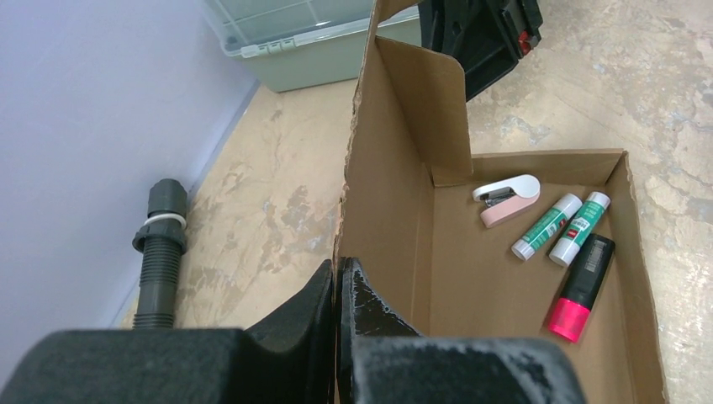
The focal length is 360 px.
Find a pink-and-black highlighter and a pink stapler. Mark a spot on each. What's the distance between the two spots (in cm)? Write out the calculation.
Pink-and-black highlighter: at (588, 268), depth ≈ 33.3 cm
Pink stapler: at (509, 195), depth ≈ 38.5 cm
Offset across the image ≈ 8.8 cm
Depth offset = 38.5 − 33.3 = 5.2 cm
Distance = √(offset across the image² + depth offset²) = √(8.8² + 5.2²) = 10.2 cm
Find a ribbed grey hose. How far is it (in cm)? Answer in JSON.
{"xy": [159, 240], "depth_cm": 49.4}
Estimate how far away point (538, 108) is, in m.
0.438
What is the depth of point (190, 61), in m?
0.550
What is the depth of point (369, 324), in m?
0.085
